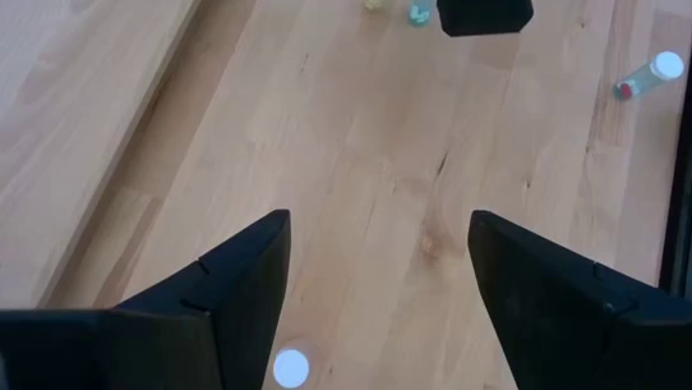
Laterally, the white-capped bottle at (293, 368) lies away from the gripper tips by 46 millimeters to the left.
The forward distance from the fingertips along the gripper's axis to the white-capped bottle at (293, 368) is 137 millimeters.
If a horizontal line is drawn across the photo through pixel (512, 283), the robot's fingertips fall above it.
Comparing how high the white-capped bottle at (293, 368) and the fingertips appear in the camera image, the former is lower.
